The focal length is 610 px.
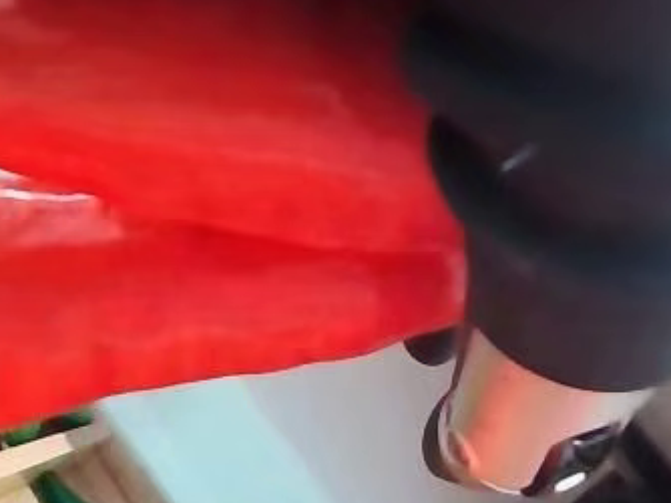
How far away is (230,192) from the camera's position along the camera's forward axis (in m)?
0.083

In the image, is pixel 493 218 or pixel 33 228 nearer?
pixel 493 218

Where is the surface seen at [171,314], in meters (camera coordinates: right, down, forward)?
(-0.025, 0.010, 0.091)

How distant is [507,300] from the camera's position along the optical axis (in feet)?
0.241

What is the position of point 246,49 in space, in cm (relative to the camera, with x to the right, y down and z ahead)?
(-1.1, -2.4, 7.8)

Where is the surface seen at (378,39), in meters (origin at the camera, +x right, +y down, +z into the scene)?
(0.005, -0.025, 0.078)

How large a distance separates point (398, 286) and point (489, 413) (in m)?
0.024

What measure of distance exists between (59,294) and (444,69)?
6.3 cm

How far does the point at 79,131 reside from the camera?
7.9 centimetres

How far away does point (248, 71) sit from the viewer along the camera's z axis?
0.078m

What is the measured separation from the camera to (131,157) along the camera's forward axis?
3.16 inches

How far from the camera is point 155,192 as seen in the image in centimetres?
8.4

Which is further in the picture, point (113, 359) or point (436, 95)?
point (113, 359)

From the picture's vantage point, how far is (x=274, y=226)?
8.6 cm

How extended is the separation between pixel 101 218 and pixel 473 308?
56mm

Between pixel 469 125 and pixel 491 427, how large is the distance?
5.0 centimetres

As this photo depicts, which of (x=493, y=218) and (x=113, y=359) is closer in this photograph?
(x=493, y=218)

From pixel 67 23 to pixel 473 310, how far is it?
6.3 centimetres

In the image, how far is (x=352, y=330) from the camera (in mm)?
95

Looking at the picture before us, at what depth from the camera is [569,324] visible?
7.1 cm
